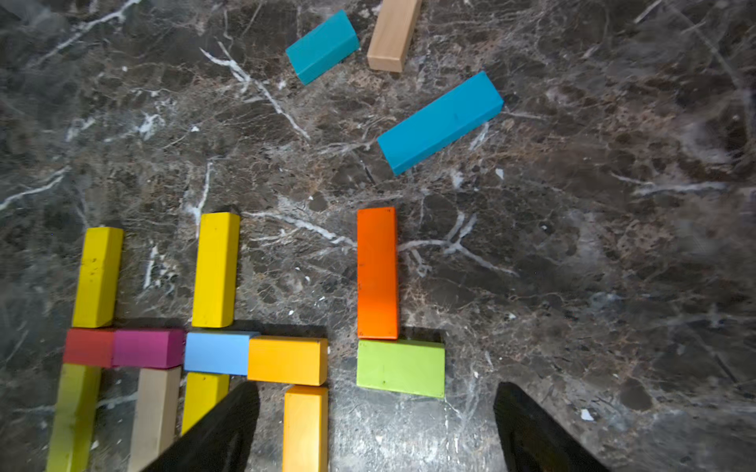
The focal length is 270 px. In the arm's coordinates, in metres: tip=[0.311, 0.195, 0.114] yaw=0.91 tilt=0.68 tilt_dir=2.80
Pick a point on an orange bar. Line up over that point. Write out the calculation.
Orange bar: at (377, 273)
Going straight down, the gripper lands at: (407, 346)
Gap right in the picture ~ -0.021 m
Gap up in the picture ~ 0.047 m
Picture right, in the arm's axes = (cos(yaw), sin(yaw)) = (cos(0.91), sin(0.91)) = (0.614, 0.790)
Picture up, in the arm's axes = (-sin(yaw), cos(yaw)) = (-0.790, 0.614)
Move = gap right * picture right + gap up * picture up = -0.021 * (0.614, 0.790) + 0.047 * (-0.790, 0.614) = (-0.050, 0.012) m
Goal = tip + move = (0.311, 0.195) + (-0.050, 0.012) = (0.261, 0.207) m
Length of the move = sqrt((-0.050)**2 + 0.012**2) = 0.051 m
Lined up to begin with (within 0.02 m)? 0.051 >= 0.02, so no
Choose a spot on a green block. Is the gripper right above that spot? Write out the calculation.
Green block: at (401, 367)
Going straight down, the gripper lands at: (407, 346)
Gap right in the picture ~ -0.004 m
Gap up in the picture ~ -0.012 m
Picture right, in the arm's axes = (cos(yaw), sin(yaw)) = (cos(0.91), sin(0.91)) = (0.614, 0.790)
Picture up, in the arm's axes = (-sin(yaw), cos(yaw)) = (-0.790, 0.614)
Move = gap right * picture right + gap up * picture up = -0.004 * (0.614, 0.790) + (-0.012) * (-0.790, 0.614) = (0.007, -0.011) m
Goal = tip + move = (0.311, 0.195) + (0.007, -0.011) = (0.318, 0.184) m
Length of the move = sqrt(0.007**2 + (-0.011)**2) = 0.013 m
Lined up (within 0.02 m)? 0.013 < 0.02, so yes
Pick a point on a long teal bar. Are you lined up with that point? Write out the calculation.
Long teal bar: at (440, 122)
Going straight down, the gripper lands at: (407, 346)
Gap right in the picture ~ 0.026 m
Gap up in the picture ~ 0.151 m
Picture right, in the arm's axes = (cos(yaw), sin(yaw)) = (cos(0.91), sin(0.91)) = (0.614, 0.790)
Picture up, in the arm's axes = (-sin(yaw), cos(yaw)) = (-0.790, 0.614)
Move = gap right * picture right + gap up * picture up = 0.026 * (0.614, 0.790) + 0.151 * (-0.790, 0.614) = (-0.103, 0.113) m
Goal = tip + move = (0.311, 0.195) + (-0.103, 0.113) = (0.208, 0.308) m
Length of the move = sqrt((-0.103)**2 + 0.113**2) = 0.153 m
Lined up (within 0.02 m)? 0.153 >= 0.02, so no
